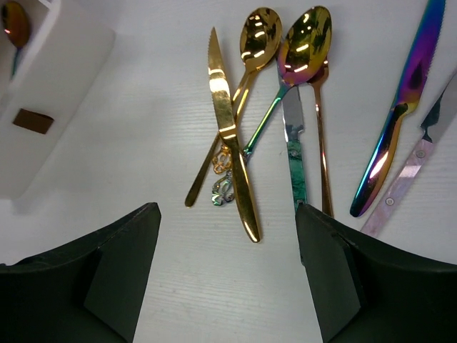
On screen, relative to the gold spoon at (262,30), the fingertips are lower.
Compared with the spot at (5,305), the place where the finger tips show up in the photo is higher.
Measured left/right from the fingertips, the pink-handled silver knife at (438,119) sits 17 centimetres to the right.
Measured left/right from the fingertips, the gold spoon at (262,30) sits 3 centimetres to the right.
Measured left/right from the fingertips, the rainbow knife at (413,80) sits 16 centimetres to the right.
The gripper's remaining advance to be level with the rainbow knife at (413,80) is 13 centimetres.
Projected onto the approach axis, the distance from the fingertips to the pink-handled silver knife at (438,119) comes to 10 centimetres.
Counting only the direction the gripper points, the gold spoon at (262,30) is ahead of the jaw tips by 19 centimetres.
